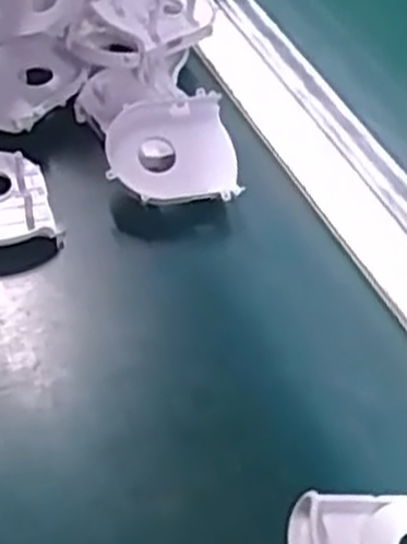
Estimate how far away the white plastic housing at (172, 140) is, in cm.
53.8
